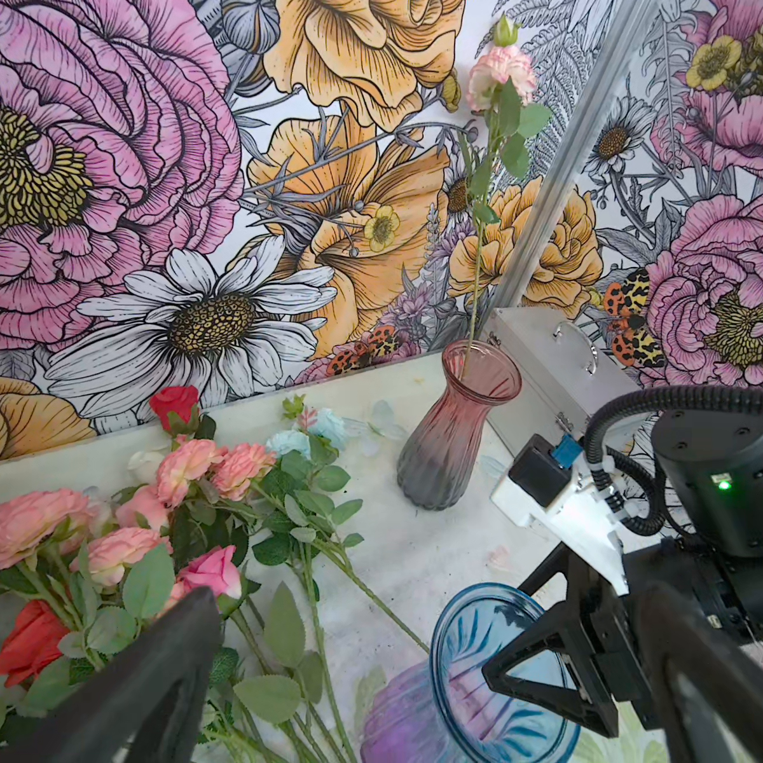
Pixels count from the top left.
* **jaw alignment to the blue vase @ (x=470, y=724) (cm; count right and down as positive):** 2.4, 23.1
* **end effector approach offset of the blue vase @ (x=470, y=724) (cm):** 8.9
